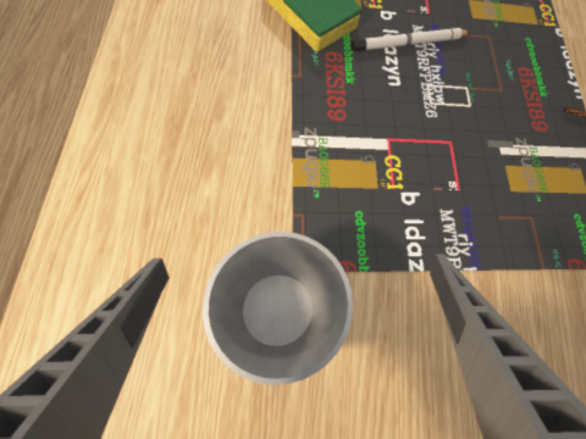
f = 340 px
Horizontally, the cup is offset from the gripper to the left.
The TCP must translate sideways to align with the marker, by 0.103 meters right.
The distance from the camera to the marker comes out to 0.361 meters.
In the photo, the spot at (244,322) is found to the left of the gripper.
